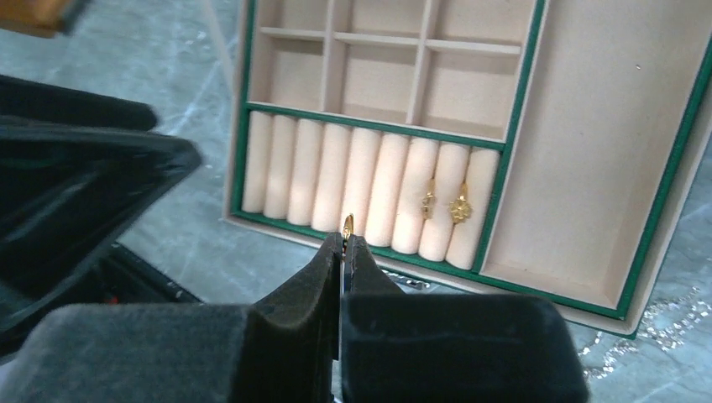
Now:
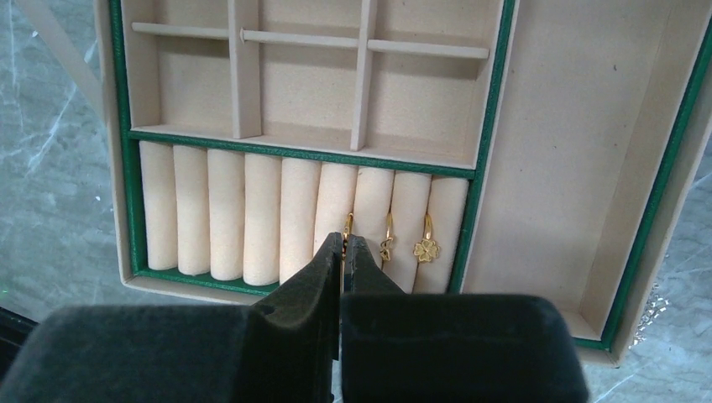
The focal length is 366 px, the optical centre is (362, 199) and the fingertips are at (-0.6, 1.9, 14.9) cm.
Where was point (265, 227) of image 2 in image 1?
[334, 183]
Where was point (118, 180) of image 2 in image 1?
[233, 139]
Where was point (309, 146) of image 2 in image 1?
[374, 119]
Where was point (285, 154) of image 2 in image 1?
[355, 124]
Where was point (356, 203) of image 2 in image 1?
[407, 167]
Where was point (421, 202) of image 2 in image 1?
[460, 169]
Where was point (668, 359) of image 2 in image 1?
out of view
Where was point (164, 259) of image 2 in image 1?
[255, 204]
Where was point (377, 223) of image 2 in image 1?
[422, 185]
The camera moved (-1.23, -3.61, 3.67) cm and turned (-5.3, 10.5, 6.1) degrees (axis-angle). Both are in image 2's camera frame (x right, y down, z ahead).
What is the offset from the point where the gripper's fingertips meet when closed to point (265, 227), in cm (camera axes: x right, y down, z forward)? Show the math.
Match in image 1: (334, 183)
Lens distortion: small
With the camera's turn undone = (334, 183) rotated by (5.3, -10.5, -6.1) degrees = (261, 155)
Parallax in y = 155 − 227 = -72 px
Pixels from centre = 155 − 199 = -44 px
Depth = (focal length × move down − pixels from centre × move ahead) / parallax = (366 × (-3.61) − (-44) × 3.67) / (-72) = (-1321.26 − (-161.48)) / (-72) = -1159.78 / (-72) = 16.1 cm
Right of the camera = (x − centre x) × depth / focal length = (265 − 362) × 16.1 / 366 = -4.3 cm
Down from the camera = (y − centre y) × depth / focal length = (227 − 199) × 16.1 / 366 = 1.2 cm
From the fingertips = (right, down, depth) − fingertips = (-4.3, 1.2, 16.1) − (-0.6, 1.9, 14.9) = (-3.7, -0.7, 1.2) cm
Between the fingers? maybe
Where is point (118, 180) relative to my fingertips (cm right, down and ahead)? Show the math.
Match in image 1: (233, 139)
Lens distortion: small
With the camera's turn undone = (233, 139) rotated by (5.3, -10.5, -6.1) degrees = (140, 116)
Parallax in y = 116 − 180 = -64 px
Pixels from centre = 116 − 199 = -83 px
Depth = (focal length × move down − pixels from centre × move ahead) / parallax = (366 × (-3.61) − (-83) × 3.67) / (-64) = (-1321.26 − (-304.61)) / (-64) = -1016.65 / (-64) = 15.9 cm
Right of the camera = (x − centre x) × depth / focal length = (118 − 362) × 15.9 / 366 = -10.6 cm
Down from the camera = (y − centre y) × depth / focal length = (180 − 199) × 15.9 / 366 = -0.8 cm
From the fingertips = (right, down, depth) − fingertips = (-10.6, -0.8, 15.9) − (-0.6, 1.9, 14.9) = (-10.0, -2.7, 1.0) cm
Between the fingers? no
